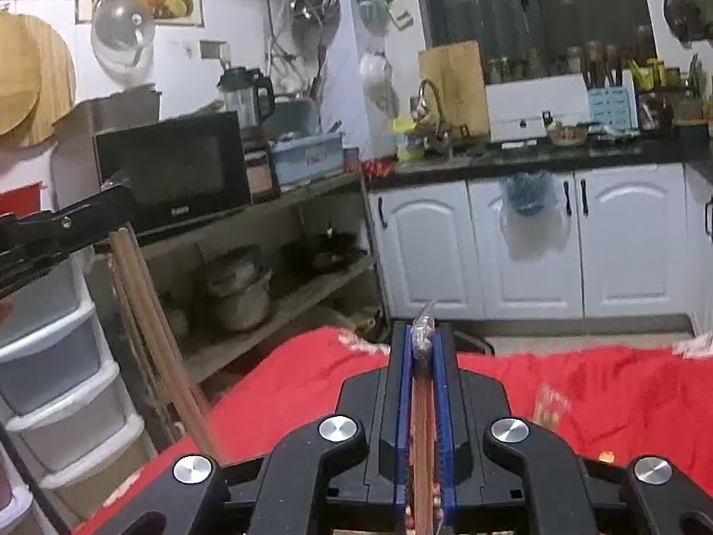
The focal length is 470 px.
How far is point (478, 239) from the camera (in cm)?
183.8
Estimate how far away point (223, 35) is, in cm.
169.2
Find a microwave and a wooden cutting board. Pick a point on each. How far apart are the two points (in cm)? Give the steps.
Microwave: at (183, 168), depth ≈ 104.2 cm
Wooden cutting board: at (453, 66), depth ≈ 223.9 cm
Gap in the image plane ≈ 99.0 cm
Depth gap = 223.9 − 104.2 = 119.7 cm
Total distance = √(gap in the image plane² + depth gap²) = √(99.0² + 119.7²) = 155.3 cm
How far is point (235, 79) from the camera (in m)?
1.373
